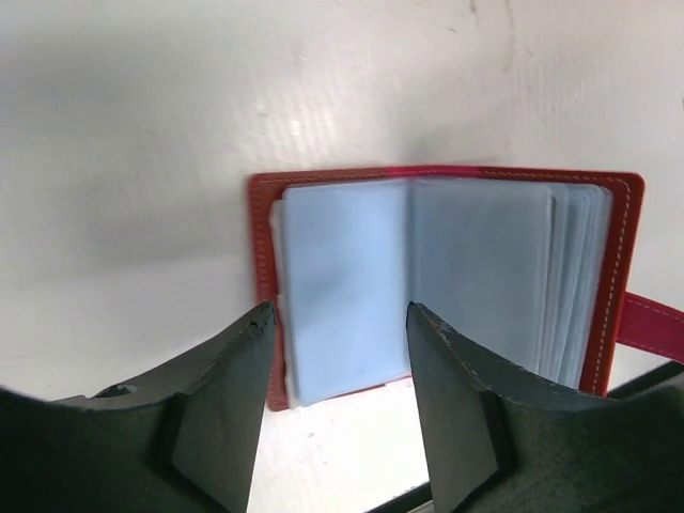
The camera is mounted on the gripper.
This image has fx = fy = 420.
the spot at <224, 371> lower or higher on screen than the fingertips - lower
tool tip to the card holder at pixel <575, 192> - 3.5 inches
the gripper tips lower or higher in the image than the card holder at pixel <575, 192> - lower
